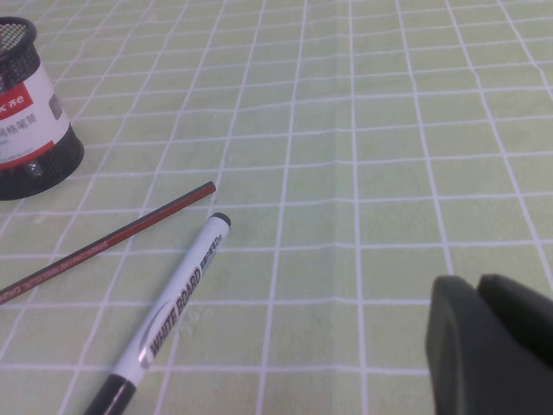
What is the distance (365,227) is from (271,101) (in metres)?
0.166

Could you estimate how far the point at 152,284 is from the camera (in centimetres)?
30.0

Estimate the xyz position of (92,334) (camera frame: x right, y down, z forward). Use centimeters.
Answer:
(-9.5, 6.5, 28.2)

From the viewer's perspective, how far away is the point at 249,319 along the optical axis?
27.1 cm

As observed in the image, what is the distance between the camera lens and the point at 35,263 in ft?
1.092

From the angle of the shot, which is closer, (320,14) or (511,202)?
(511,202)

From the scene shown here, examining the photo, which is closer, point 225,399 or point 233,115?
point 225,399

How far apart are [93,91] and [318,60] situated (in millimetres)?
209

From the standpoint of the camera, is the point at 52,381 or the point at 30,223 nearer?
the point at 52,381

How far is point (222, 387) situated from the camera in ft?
0.804

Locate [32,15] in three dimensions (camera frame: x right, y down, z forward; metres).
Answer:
(-0.297, -0.249, 0.658)

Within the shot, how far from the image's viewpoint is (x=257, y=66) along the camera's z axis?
476 mm

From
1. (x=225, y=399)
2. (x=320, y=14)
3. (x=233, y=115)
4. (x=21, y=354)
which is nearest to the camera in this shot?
(x=225, y=399)

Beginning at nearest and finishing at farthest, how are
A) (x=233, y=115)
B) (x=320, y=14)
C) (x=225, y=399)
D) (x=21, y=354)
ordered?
(x=225, y=399) < (x=21, y=354) < (x=233, y=115) < (x=320, y=14)

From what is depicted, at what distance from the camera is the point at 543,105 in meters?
0.366

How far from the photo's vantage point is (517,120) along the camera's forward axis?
1.177ft

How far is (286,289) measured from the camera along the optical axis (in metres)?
0.283

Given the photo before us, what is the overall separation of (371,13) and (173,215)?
0.307 metres

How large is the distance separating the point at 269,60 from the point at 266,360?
311mm

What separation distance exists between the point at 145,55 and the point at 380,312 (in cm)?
38.1

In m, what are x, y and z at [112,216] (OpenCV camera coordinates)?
(-0.106, 0.002, 0.353)

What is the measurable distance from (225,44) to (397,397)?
15.55 inches

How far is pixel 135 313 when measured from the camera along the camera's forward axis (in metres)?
0.287
